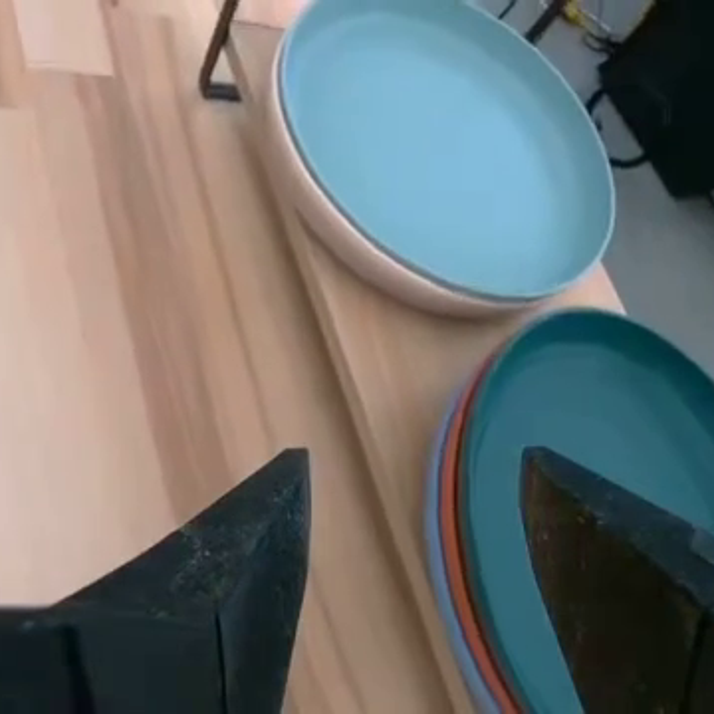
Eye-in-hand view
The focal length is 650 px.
The teal plate at x=594, y=393 lies roughly 8 in from the fingertips.
The light blue plate at x=449, y=141 lies roughly 11 in from the fingertips.
The wooden board at x=409, y=356 lies roughly 7 in from the fingertips.
